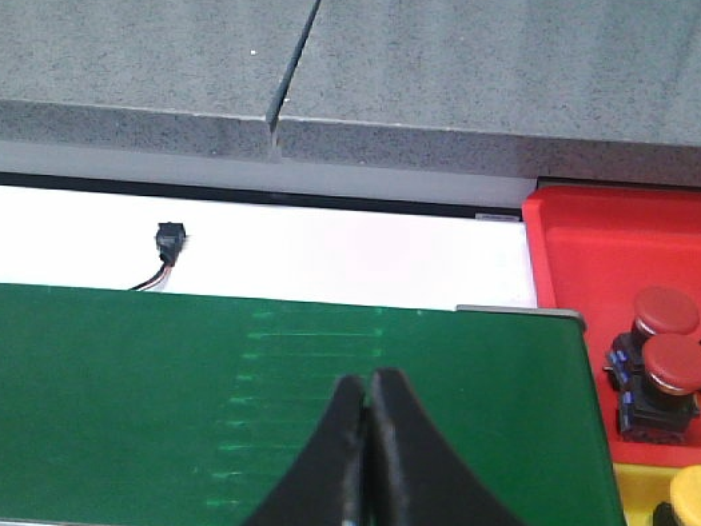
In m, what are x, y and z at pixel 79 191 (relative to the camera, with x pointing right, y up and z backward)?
(-0.245, 0.065, -0.601)

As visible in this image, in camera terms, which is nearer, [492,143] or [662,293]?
[662,293]

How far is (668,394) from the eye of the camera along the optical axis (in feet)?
1.225

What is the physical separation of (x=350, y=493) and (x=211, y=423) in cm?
28.7

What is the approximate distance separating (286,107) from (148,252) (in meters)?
0.164

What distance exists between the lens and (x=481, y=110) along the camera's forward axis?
1.735 feet

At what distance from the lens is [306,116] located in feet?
1.703

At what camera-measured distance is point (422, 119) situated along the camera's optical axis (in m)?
0.518

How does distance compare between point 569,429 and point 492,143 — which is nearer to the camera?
point 569,429

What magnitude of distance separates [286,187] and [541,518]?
0.361 metres

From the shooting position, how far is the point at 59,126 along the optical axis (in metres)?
0.543

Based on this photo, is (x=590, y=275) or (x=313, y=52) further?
(x=313, y=52)

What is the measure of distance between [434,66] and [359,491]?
548 mm

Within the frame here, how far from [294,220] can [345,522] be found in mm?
507

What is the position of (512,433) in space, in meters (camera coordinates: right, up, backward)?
(0.084, -0.089, -0.345)

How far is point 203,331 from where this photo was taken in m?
0.393

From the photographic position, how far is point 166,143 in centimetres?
54.2

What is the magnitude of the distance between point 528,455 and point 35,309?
0.977ft

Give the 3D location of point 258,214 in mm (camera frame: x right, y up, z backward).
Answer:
(-81, 43, -579)

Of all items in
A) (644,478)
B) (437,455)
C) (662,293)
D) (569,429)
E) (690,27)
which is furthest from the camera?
(690,27)

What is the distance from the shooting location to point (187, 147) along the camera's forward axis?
543 millimetres

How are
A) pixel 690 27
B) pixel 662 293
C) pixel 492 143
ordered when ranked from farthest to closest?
1. pixel 690 27
2. pixel 492 143
3. pixel 662 293

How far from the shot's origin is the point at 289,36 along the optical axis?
62.2 centimetres
